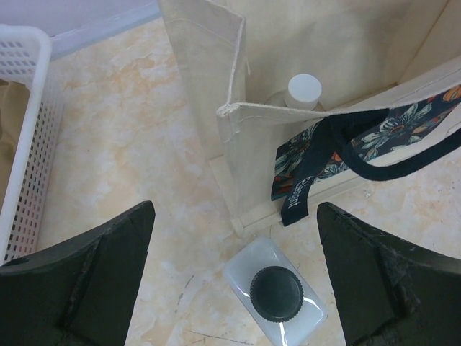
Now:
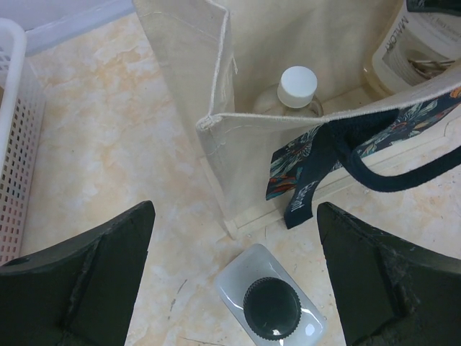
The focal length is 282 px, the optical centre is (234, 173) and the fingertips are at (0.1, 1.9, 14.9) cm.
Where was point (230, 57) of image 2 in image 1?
[244, 60]
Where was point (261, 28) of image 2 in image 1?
[270, 38]
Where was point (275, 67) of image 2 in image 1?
[282, 74]
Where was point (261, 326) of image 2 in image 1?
[266, 310]
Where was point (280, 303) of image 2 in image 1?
[284, 288]
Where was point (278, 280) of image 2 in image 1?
[282, 268]
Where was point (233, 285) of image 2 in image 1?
[241, 272]
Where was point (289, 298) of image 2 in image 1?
[292, 284]
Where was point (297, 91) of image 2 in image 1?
[302, 96]
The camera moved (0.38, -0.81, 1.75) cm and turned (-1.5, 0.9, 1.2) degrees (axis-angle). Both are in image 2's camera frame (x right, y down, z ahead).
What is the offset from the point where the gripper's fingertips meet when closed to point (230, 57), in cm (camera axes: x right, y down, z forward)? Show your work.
In image 1: (244, 60)
Lens distortion: small
Without the rotation = (244, 60) rotated by (1.5, -0.9, -1.2) degrees = (237, 51)
Disparity in x = 237 - 230 = 7 px, too small to triangulate
Estimated depth: about 17.3 cm
Right of the camera = (x - centre x) * depth / focal length = (230 - 234) * 17.3 / 282 = -0.2 cm
Down from the camera = (y - centre y) * depth / focal length = (57 - 173) * 17.3 / 282 = -7.1 cm
Offset = (right, down, depth) - fingertips = (-0.2, -7.1, 17.3) - (0.1, 1.9, 14.9) = (-0.3, -9.0, 2.4) cm
Would closing now pinch that exact spot? no
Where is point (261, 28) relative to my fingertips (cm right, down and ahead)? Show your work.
In image 1: (270, 38)
Lens distortion: small
Without the rotation = (270, 38) rotated by (1.5, -0.9, -1.2) degrees = (263, 28)
Disparity in x = 263 - 261 = 2 px, too small to triangulate
Estimated depth: about 26.7 cm
Right of the camera = (x - centre x) * depth / focal length = (261 - 234) * 26.7 / 282 = 2.6 cm
Down from the camera = (y - centre y) * depth / focal length = (28 - 173) * 26.7 / 282 = -13.7 cm
Offset = (right, down, depth) - fingertips = (2.6, -13.7, 26.7) - (0.1, 1.9, 14.9) = (2.5, -15.6, 11.8) cm
Would closing now pinch that exact spot? no
